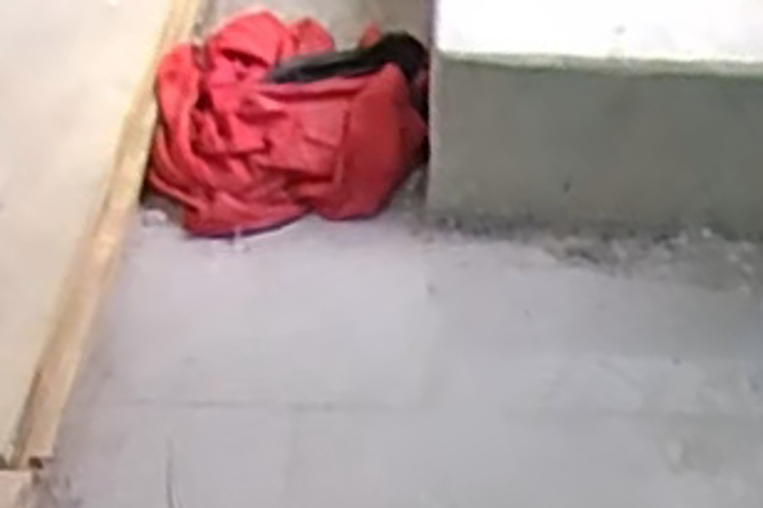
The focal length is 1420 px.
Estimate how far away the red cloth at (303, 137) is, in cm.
139.8
